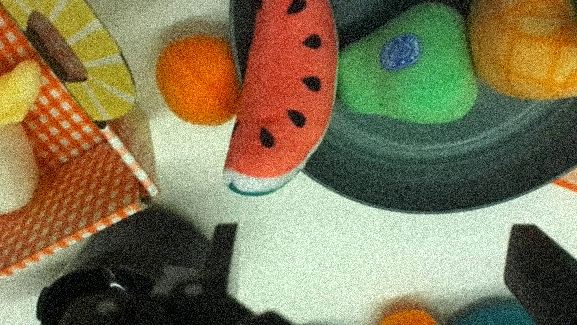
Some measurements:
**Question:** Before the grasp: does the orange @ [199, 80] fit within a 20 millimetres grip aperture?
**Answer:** No

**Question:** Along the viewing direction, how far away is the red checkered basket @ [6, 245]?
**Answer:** 311 millimetres

